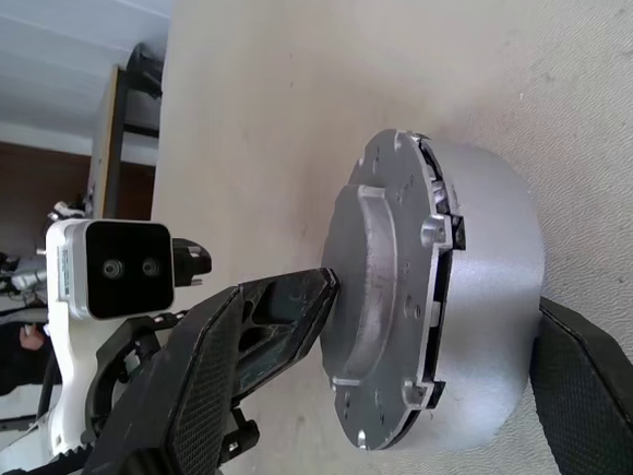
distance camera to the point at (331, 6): 237 mm
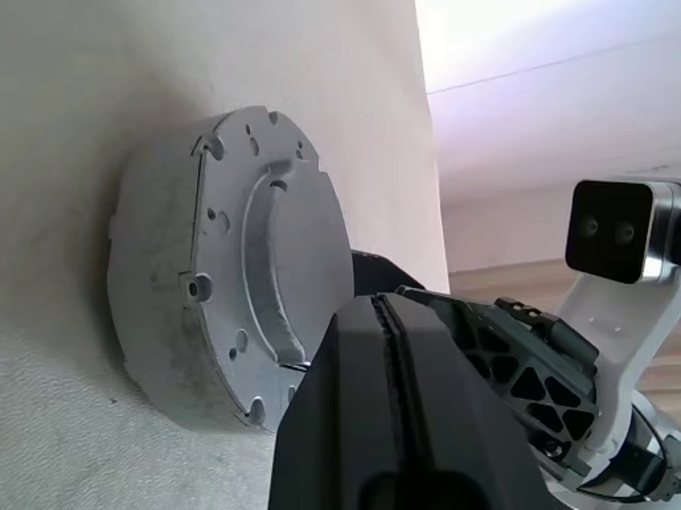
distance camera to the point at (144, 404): 134 mm
